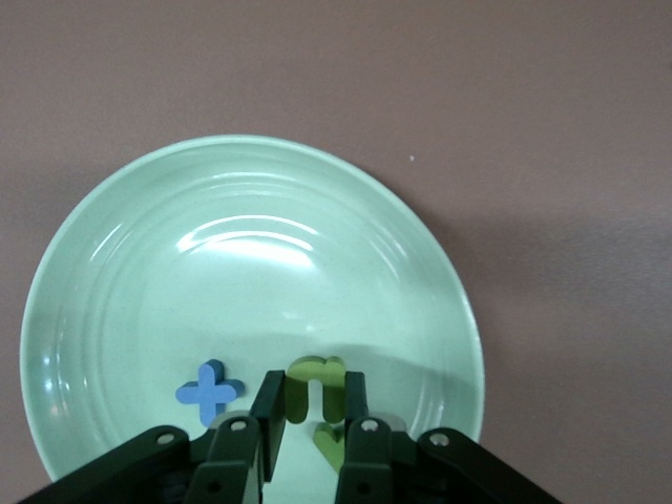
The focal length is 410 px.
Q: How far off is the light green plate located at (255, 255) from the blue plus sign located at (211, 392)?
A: They're about 0.066 m apart.
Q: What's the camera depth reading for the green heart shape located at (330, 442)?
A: 0.180 m or so.
